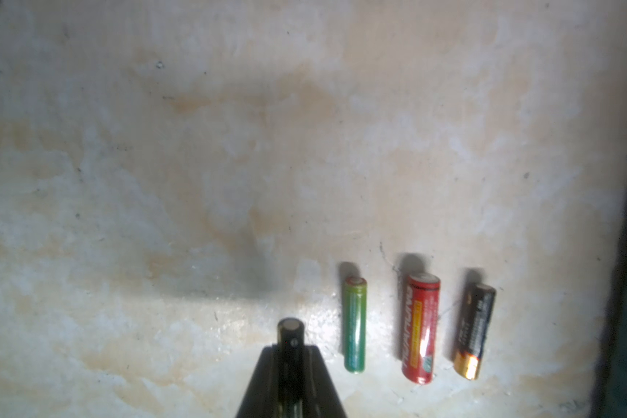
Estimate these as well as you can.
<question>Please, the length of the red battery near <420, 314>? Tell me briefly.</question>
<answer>Roughly 4.9 cm at its longest.</answer>
